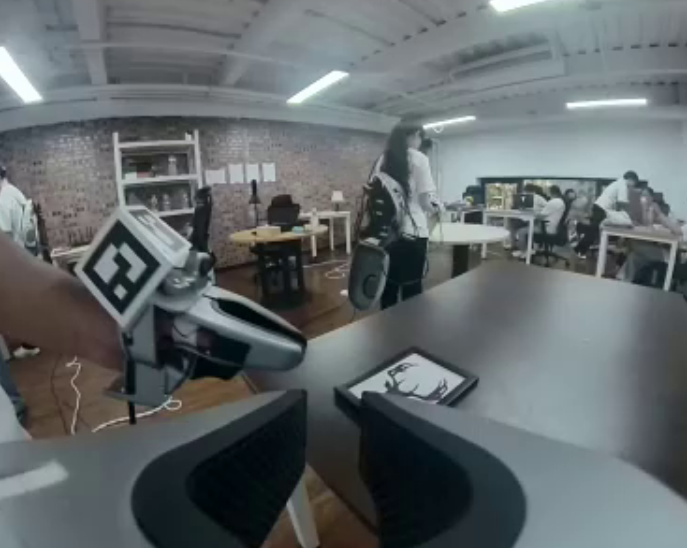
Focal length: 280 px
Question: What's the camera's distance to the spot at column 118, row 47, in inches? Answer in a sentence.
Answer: The distance from the camera to the spot at column 118, row 47 is 72.3 in.

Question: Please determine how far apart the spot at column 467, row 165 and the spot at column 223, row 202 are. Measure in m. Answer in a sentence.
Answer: Measured point to point, the spot at column 467, row 165 and the spot at column 223, row 202 are 4.366 m apart.

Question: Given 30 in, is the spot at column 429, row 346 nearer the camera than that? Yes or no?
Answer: yes

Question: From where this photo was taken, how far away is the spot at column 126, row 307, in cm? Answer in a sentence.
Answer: The estimated depth of the spot at column 126, row 307 from the camera is 16.7 cm.

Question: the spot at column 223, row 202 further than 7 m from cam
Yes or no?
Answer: no

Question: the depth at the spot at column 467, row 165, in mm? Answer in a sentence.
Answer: From the lens, the spot at column 467, row 165 is about 4982 mm away.

